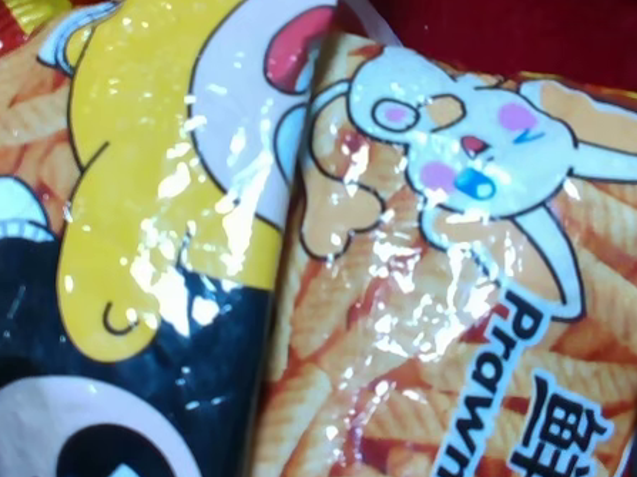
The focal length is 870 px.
**Question:** Given 3 in, is the bag at column 289, row 222 nearer the camera than that? Format: JSON
**Answer:** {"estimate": false}

**Question:** Given 2 in, is point column 459, row 440 nearer the camera than that? Format: JSON
**Answer:** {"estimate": false}

**Question:** Given 2.4 in, is point column 550, row 313 nearer the camera than that? Format: JSON
**Answer:** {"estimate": false}

**Question:** Given 2 in, is point column 404, row 59 nearer the camera than that? Format: JSON
**Answer:** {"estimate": false}

**Question:** Given 3.2 in, is point column 250, row 311 nearer the camera than that? Format: JSON
**Answer:** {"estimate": false}

**Question:** Given 2 in, is point column 87, row 157 nearer the camera than that? Format: JSON
**Answer:** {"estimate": false}

